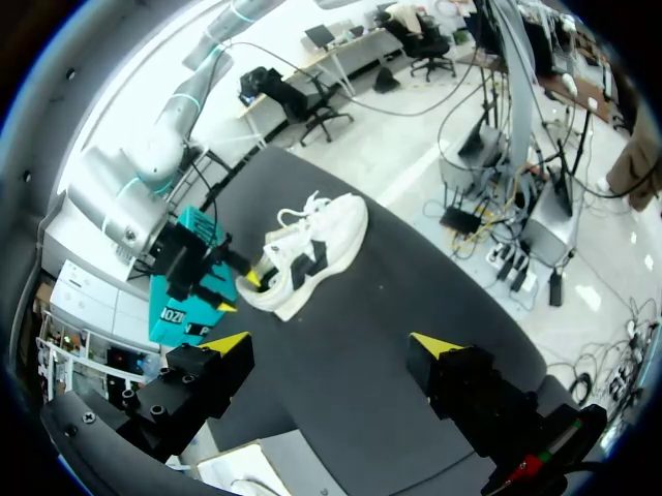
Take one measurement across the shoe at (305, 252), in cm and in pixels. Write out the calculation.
True size ≈ 25.5 cm
Edge pixels: (269, 311), (341, 196)
Size in pixels = √((341 − 269)² + (311 − 196)²) = 136 px
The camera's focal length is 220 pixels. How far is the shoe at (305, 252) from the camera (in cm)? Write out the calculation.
Distance from the camera = focal length × true size ÷ size in pixels = 220 × 25.5 ÷ 136 = 41.2 cm
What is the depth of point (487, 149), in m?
0.788
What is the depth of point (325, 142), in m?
2.132
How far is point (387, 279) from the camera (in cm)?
35.8
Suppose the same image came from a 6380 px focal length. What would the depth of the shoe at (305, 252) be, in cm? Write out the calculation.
Distance from the camera = focal length × true size ÷ size in pixels = 6380 × 25.5 ÷ 136 = 1196.2 cm
